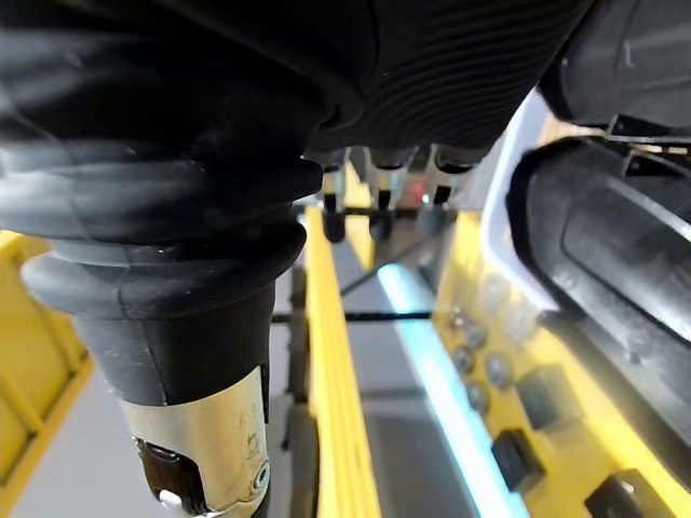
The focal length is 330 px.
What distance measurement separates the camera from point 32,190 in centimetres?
4.8

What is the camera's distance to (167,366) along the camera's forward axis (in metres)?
0.067

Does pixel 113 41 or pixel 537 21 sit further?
pixel 537 21

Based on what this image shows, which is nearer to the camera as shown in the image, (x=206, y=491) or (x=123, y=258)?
(x=123, y=258)

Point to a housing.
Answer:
[617,271]

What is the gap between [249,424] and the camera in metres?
0.089

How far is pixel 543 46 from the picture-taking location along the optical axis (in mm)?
64

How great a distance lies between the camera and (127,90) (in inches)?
1.65

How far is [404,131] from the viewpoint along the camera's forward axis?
8.6 cm

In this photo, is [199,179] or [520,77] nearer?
[199,179]

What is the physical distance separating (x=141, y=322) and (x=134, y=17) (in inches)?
1.84

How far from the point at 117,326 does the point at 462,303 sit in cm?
92.3

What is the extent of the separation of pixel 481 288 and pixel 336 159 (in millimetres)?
801

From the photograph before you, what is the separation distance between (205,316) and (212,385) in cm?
2.0

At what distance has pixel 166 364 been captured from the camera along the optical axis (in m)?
0.067

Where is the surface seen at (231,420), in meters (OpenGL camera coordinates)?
(-0.027, -0.038, -0.083)

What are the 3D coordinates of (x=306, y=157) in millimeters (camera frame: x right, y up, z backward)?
(-10, 38, -107)

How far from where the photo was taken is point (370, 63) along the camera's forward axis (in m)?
0.060
